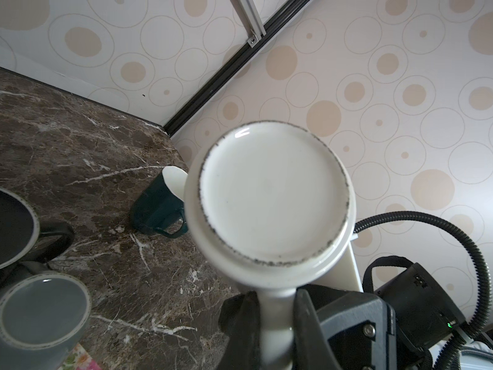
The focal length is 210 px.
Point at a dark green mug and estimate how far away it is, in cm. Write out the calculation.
Pixel: (157, 210)
Endpoints: (158, 175), (158, 233)
Span in pixels = 233 - 175 = 58 px
Actual span ≈ 10.1 cm
Depth = focal length × actual span / span in pixels = 210 × 10.1 / 58 = 36.6 cm
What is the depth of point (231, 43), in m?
0.64
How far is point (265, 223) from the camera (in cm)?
7.5
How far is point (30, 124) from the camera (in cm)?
33.1
